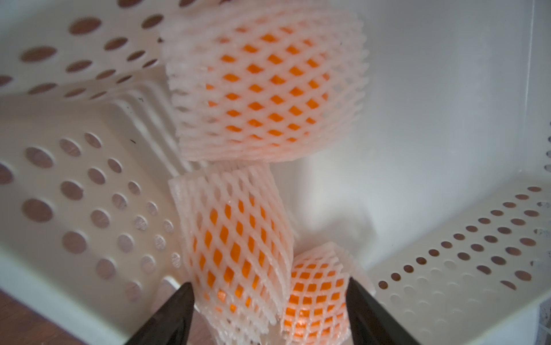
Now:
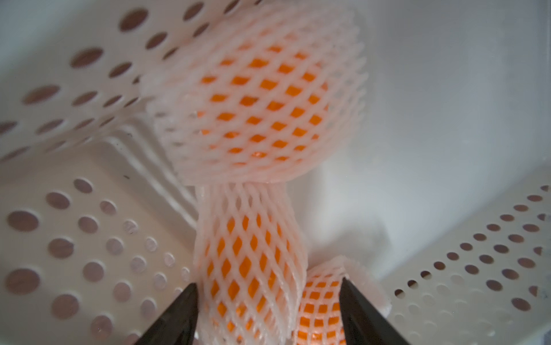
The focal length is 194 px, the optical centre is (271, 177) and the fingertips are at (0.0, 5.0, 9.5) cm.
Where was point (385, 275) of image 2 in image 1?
[371, 265]
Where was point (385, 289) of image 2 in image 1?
[371, 278]
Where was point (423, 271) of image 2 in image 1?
[406, 265]
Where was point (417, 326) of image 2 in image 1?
[397, 314]
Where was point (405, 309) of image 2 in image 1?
[387, 299]
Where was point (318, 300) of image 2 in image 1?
[307, 279]
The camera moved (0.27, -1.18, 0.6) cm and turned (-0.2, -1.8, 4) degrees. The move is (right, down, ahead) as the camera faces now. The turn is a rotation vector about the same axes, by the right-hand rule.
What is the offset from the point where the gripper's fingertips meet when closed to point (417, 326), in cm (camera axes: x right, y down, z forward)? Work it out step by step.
In image 1: (397, 314)
Lens distortion: small
Corrected for the turn = (397, 314) rotated by (0.2, 1.8, -4) degrees = (415, 306)
Parallax in y = 306 - 326 = -20 px
Pixels from centre = 306 - 177 = 129 px
Depth = (focal length × move down - pixels from centre × move ahead) / parallax = (194 × (-1.18) - 129 × 0.6) / (-20) = (-228.92 - 77.4) / (-20) = -306.32 / (-20) = 15.3 cm
Right of the camera ≈ 11.6 cm
Down from the camera ≈ 11.0 cm
From the fingertips = (right, down, depth) - fingertips = (11.6, 11.0, 15.3) - (0.0, 5.0, 9.5) = (11.6, 6.0, 5.8) cm
Would closing now pinch that exact spot? no
